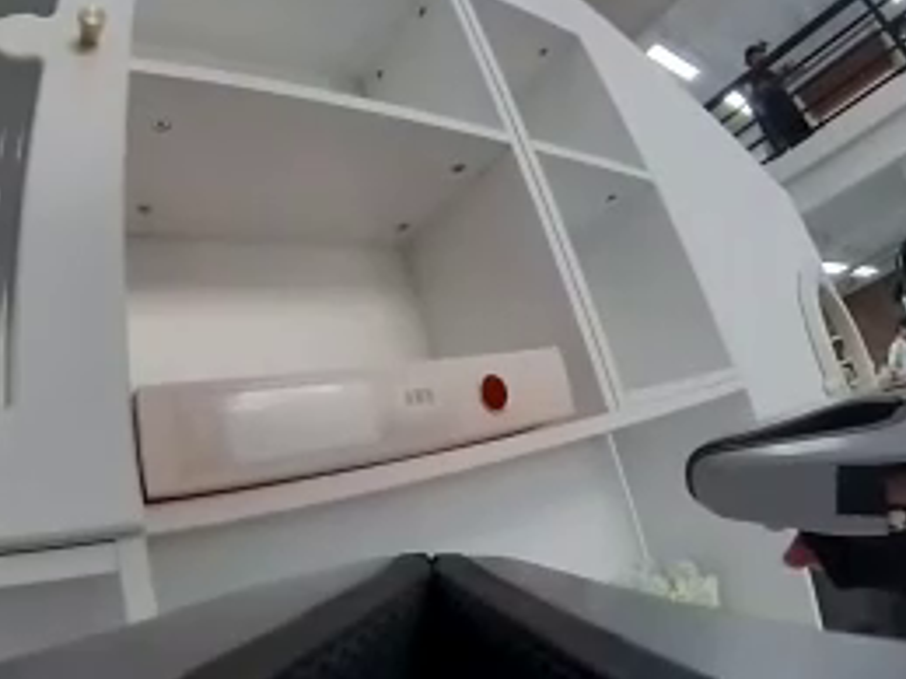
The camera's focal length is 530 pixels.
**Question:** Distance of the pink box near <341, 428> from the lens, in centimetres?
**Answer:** Roughly 29.5 cm.

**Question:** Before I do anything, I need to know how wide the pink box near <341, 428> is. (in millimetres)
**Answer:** I'd say 55 mm.

